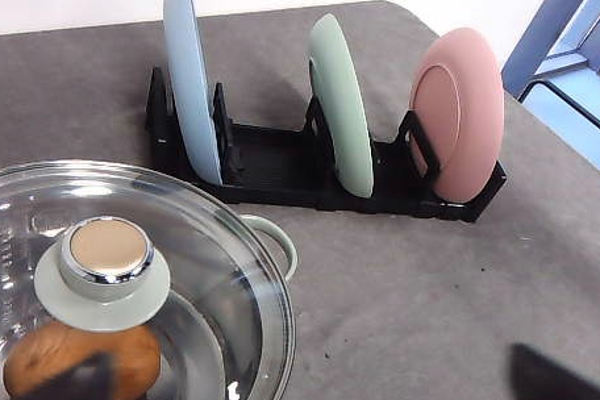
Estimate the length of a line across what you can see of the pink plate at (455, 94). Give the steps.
Real size ≈ 17.8 cm
Opposite edges: (440, 36), (482, 186)
Size in pixels = √((482 - 440)² + (186 - 36)²) = 156 px
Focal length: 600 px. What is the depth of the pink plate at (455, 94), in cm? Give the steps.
Distance = focal length · real size / size in pixels = 600 · 17.8 / 156 = 68.5 cm
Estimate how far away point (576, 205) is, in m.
0.871
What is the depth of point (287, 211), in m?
0.668
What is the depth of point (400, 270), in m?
0.661
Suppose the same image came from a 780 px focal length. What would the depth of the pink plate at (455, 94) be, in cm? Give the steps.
Distance = focal length · real size / size in pixels = 780 · 17.8 / 156 = 89.0 cm
